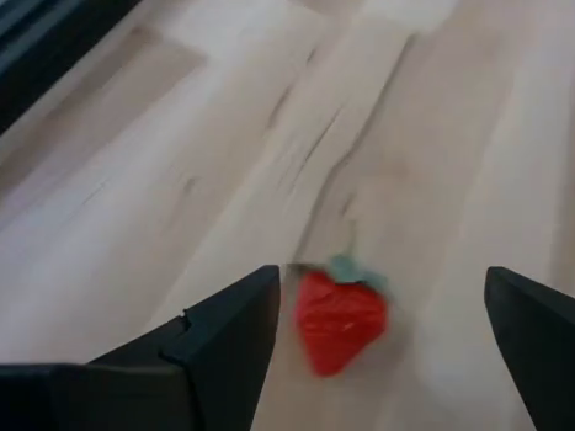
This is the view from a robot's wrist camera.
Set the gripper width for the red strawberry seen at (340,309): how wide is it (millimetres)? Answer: Just about 29 millimetres.
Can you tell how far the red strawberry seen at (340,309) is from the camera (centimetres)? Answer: It's about 12.8 centimetres away.
